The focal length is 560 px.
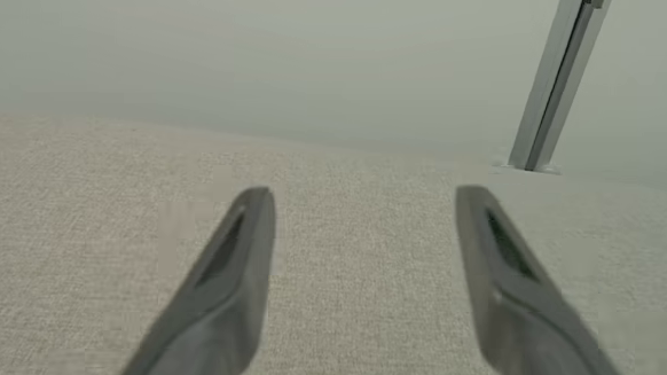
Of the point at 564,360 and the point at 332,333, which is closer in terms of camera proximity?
the point at 564,360

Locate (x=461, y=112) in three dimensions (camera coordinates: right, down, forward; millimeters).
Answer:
(173, -102, 743)

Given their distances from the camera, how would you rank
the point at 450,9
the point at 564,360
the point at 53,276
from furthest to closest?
the point at 450,9 > the point at 53,276 > the point at 564,360

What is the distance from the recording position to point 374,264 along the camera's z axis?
12.37 inches

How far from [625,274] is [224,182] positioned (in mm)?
262

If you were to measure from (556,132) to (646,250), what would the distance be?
435 millimetres

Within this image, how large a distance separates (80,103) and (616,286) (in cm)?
66.0

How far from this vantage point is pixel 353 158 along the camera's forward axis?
447 millimetres

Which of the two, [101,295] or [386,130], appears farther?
[386,130]

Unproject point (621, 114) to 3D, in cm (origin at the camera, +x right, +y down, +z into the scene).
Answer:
(40.4, -10.3, 75.1)

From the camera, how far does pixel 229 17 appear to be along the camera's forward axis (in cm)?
68.1

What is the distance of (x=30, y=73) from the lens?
714 mm

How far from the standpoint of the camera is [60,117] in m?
0.458

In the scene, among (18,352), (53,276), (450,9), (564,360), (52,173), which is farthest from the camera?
(450,9)

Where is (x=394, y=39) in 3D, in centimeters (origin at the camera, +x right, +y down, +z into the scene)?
(7.8, -18.7, 69.3)

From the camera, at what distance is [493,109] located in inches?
29.14

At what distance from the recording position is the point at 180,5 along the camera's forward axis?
673 millimetres

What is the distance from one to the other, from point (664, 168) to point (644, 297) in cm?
57.4

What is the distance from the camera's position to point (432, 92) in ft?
2.388

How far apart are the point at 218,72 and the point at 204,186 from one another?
37.6 cm

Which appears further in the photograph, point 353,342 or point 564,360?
point 353,342

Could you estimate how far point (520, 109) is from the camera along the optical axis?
2.430 feet

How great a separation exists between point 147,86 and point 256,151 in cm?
35.1
